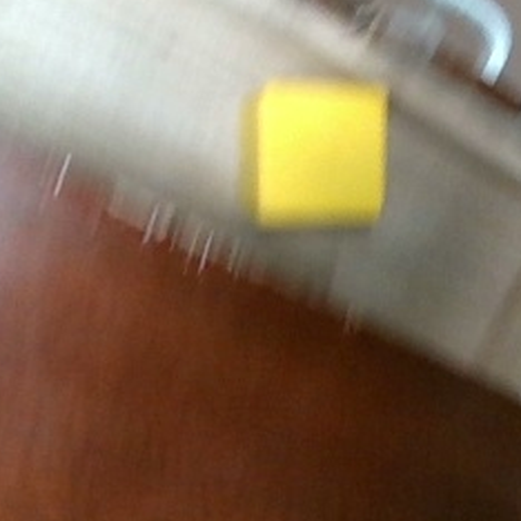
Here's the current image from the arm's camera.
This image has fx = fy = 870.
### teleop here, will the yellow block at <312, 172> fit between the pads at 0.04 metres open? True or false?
False.

